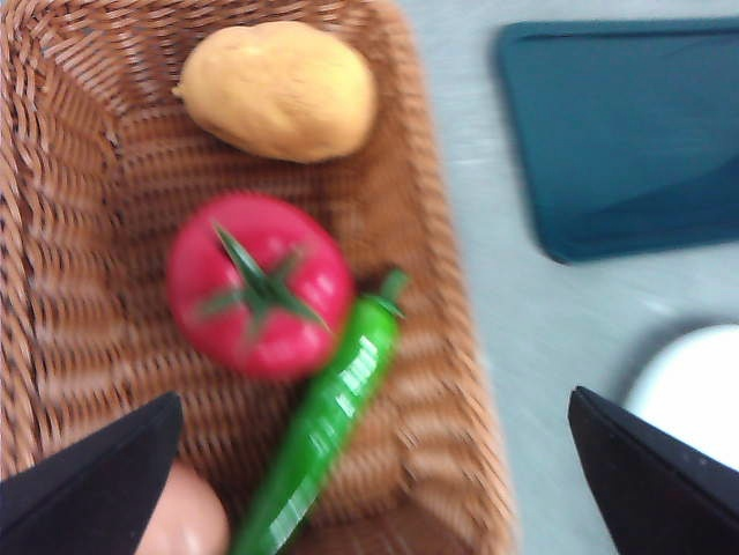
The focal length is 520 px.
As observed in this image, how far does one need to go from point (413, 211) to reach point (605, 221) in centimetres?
14.7

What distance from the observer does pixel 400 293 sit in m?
0.269

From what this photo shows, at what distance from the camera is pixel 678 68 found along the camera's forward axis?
0.371 metres

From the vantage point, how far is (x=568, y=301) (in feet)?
1.059

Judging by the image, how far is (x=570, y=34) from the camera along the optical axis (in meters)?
0.360

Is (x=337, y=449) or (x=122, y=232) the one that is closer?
(x=337, y=449)

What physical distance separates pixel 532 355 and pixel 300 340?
0.512ft

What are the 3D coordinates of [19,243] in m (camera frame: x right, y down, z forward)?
(-0.149, -0.014, 0.218)

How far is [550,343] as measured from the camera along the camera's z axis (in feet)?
1.034

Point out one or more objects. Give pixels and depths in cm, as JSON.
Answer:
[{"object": "yellow-orange potato", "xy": [280, 88], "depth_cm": 24.3}, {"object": "small pale brown egg", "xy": [186, 522], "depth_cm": 22.0}, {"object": "green chili pepper", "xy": [329, 422], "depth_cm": 24.5}, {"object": "basket", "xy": [81, 221], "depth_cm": 25.1}, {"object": "tomato", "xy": [260, 286], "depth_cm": 21.5}]

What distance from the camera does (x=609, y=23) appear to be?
14.52 inches

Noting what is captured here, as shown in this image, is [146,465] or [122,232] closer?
[146,465]

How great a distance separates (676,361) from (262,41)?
0.288 meters

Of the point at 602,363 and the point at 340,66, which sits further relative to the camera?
the point at 602,363

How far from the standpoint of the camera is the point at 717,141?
362mm

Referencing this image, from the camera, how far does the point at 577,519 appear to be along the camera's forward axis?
296 millimetres

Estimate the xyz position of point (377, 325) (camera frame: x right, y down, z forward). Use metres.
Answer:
(-0.001, 0.023, 0.254)

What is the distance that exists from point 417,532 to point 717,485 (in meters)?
0.188
